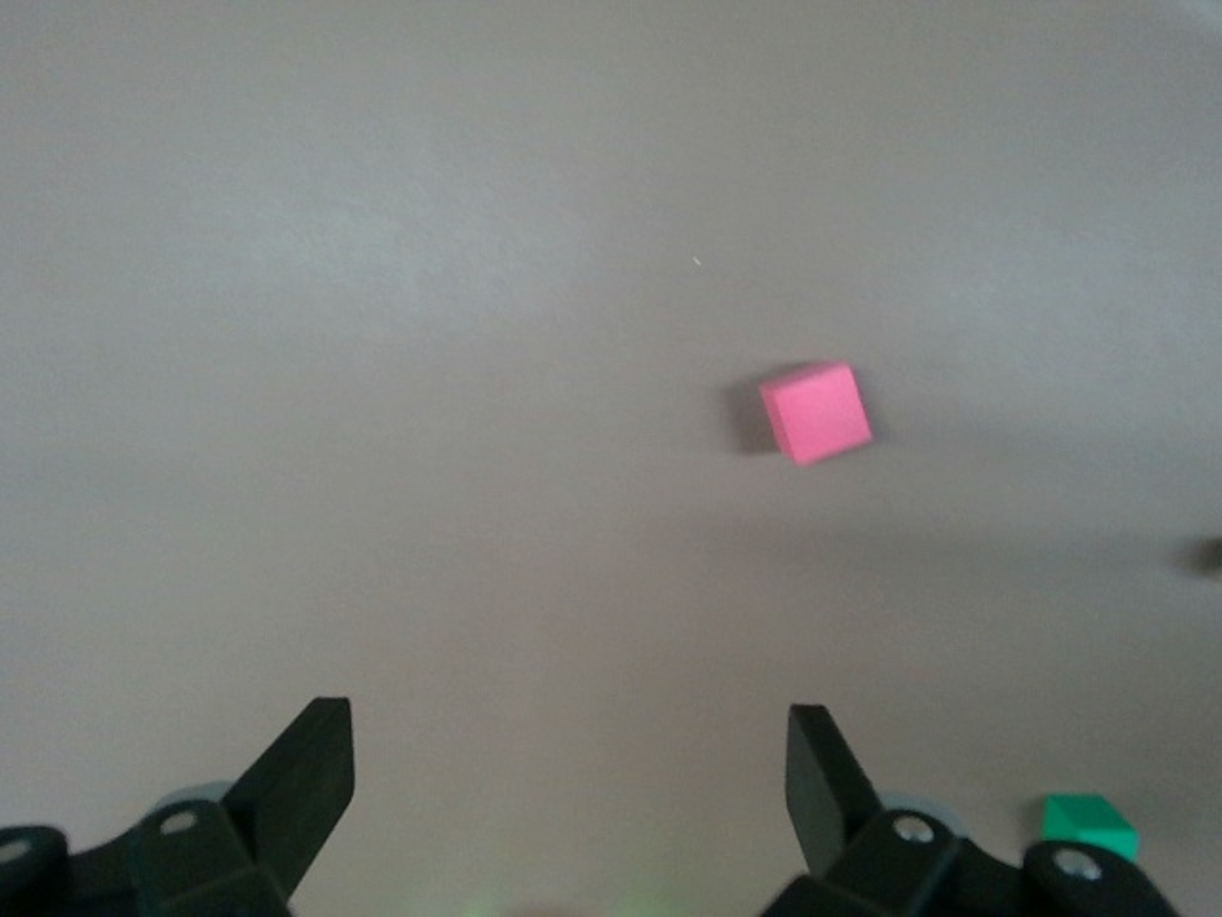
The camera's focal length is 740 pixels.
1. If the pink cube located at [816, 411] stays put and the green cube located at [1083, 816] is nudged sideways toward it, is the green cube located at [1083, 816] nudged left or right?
left
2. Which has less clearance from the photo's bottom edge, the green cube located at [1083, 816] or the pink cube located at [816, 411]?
the green cube
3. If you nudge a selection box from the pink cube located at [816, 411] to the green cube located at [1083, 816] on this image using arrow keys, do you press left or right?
right
